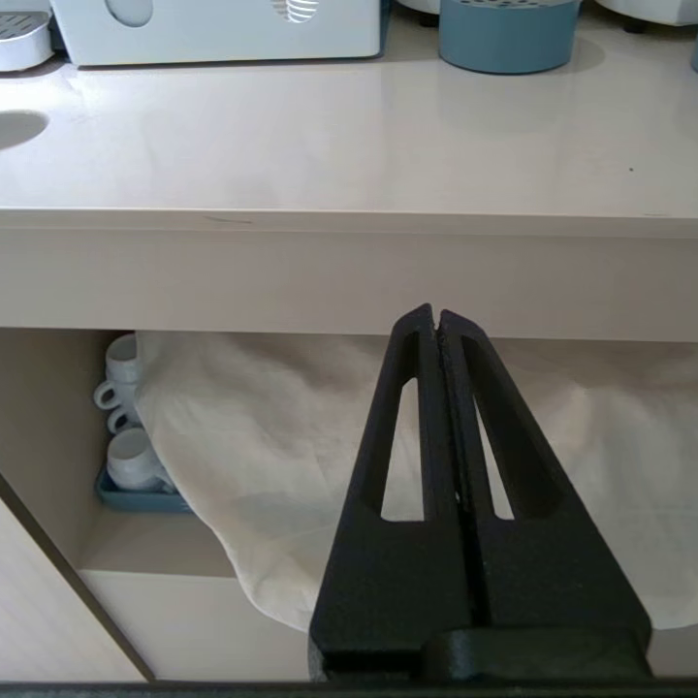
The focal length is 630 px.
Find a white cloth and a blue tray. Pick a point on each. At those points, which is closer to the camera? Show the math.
White cloth: pixel (253, 400), depth ~ 70.7 cm
Blue tray: pixel (124, 500), depth ~ 78.2 cm
Comparison: 70.7 < 78.2
Closer to the camera: white cloth
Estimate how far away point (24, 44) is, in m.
0.56
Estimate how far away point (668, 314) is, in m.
0.42
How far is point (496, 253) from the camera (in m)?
0.39
